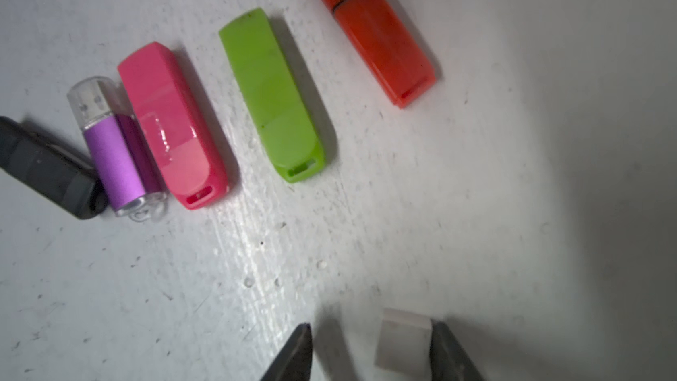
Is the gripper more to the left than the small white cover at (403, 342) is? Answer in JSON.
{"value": true}
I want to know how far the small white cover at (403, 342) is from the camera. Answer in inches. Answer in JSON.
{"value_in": 3.7}
